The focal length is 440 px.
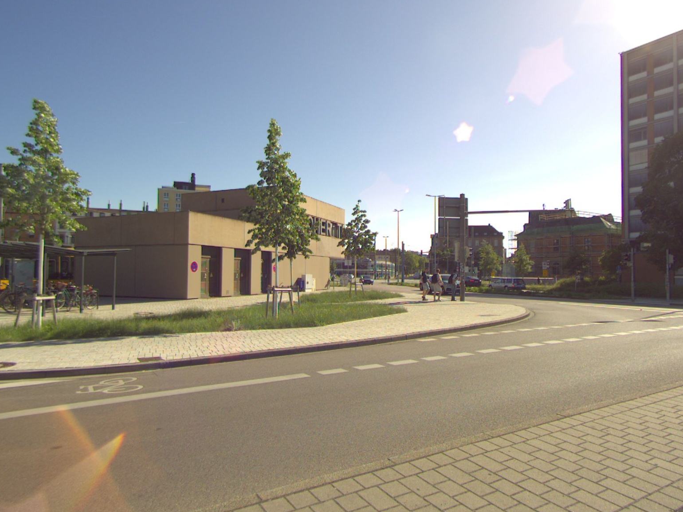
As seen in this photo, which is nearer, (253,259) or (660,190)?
(253,259)

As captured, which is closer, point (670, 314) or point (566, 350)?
point (566, 350)

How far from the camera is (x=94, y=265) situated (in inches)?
1003

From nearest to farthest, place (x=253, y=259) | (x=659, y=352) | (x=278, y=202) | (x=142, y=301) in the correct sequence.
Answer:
(x=659, y=352) < (x=278, y=202) < (x=142, y=301) < (x=253, y=259)

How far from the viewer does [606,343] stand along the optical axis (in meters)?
9.08

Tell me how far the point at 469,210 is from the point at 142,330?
20.8m

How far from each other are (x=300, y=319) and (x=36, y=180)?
7.50 metres

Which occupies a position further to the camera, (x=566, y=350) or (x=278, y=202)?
(x=278, y=202)

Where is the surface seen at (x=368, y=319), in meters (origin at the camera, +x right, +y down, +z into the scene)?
(0.80, 1.82, 13.05)

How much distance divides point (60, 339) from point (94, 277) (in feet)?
60.1

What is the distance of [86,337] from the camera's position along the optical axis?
957cm

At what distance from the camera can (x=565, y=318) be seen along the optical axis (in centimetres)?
1402

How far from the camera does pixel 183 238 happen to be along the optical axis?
75.4 ft

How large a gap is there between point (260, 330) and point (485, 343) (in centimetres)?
530

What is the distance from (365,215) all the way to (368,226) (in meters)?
0.96

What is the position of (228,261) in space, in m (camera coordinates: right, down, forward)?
(-6.88, 0.30, 26.28)

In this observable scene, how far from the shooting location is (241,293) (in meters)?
25.4

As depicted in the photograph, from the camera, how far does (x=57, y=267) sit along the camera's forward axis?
29392mm

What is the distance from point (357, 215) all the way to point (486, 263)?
183ft

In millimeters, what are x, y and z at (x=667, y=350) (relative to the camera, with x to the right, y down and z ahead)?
(5842, 1640, 8041)

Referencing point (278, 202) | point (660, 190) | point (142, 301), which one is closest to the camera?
point (278, 202)

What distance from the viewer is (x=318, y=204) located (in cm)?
3810

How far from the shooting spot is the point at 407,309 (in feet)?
56.1
